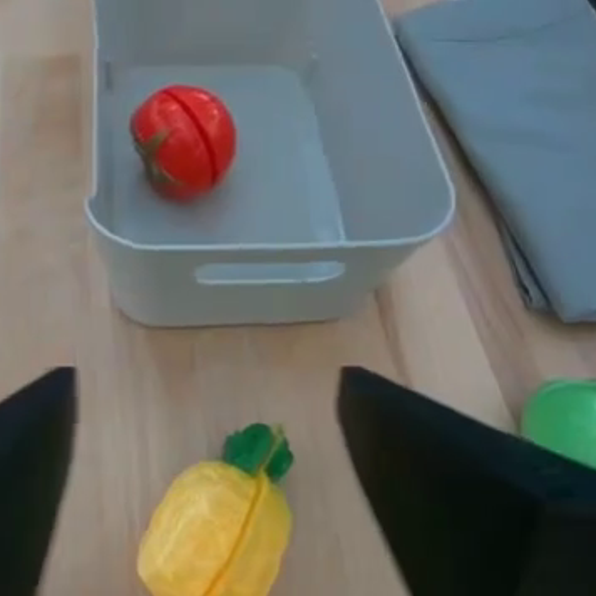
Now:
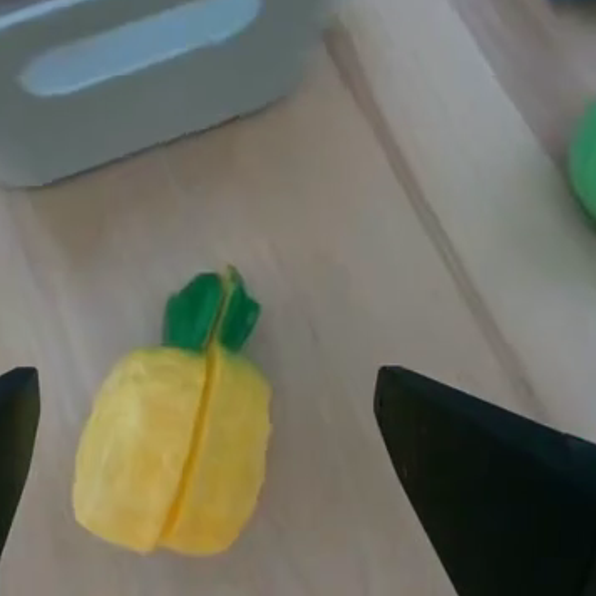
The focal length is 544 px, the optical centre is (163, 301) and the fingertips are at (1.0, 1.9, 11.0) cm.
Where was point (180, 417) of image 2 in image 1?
[235, 514]
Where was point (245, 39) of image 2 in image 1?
[330, 284]
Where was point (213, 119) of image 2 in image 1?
[288, 319]
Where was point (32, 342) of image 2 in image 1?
[120, 432]
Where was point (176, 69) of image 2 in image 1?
[282, 289]
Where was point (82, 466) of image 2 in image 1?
[157, 528]
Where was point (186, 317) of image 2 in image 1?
[244, 449]
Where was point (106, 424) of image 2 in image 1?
[181, 503]
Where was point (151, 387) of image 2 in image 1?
[218, 487]
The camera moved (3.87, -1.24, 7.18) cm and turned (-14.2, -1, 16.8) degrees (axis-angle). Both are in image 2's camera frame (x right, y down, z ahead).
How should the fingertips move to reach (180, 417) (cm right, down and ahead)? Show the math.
In image 1: (235, 514)
Lens distortion: small
Without the rotation = (235, 514) rotated by (14.2, 1, -16.8) degrees = (277, 343)
Parallax in x = 277 - 180 = 97 px
Pixels from centre = 277 - 163 = 114 px
Depth = (focal length × move right - pixels from centre × move ahead) / parallax = (544 × 3.87 - 114 × 7.18) / 97 = (2105.28 - 818.52) / 97 = 1286.76 / 97 = 13.3 cm
Right of the camera = (x - centre x) × depth / focal length = (180 - 163) × 13.3 / 544 = 0.4 cm
Down from the camera = (y - centre y) × depth / focal length = (417 - 301) × 13.3 / 544 = 2.8 cm
From the fingertips = (right, down, depth) - fingertips = (0.4, 2.8, 13.3) - (1.0, 1.9, 11.0) = (-0.6, 0.9, 2.3) cm
Would closing now pinch that exact spot? no
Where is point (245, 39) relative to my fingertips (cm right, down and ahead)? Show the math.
In image 1: (330, 284)
Lens distortion: small
Without the rotation = (330, 284) rotated by (14.2, 1, -16.8) degrees = (316, 94)
Parallax in x = 316 - 245 = 71 px
Pixels from centre = 316 - 163 = 153 px
Depth = (focal length × move right - pixels from centre × move ahead) / parallax = (544 × 3.87 - 153 × 7.18) / 71 = (2105.28 - 1098.54) / 71 = 1006.74 / 71 = 14.2 cm
Right of the camera = (x - centre x) × depth / focal length = (245 - 163) × 14.2 / 544 = 2.1 cm
Down from the camera = (y - centre y) × depth / focal length = (39 - 301) × 14.2 / 544 = -6.8 cm
From the fingertips = (right, down, depth) - fingertips = (2.1, -6.8, 14.2) - (1.0, 1.9, 11.0) = (1.1, -8.7, 3.2) cm
Would closing now pinch that exact spot? no
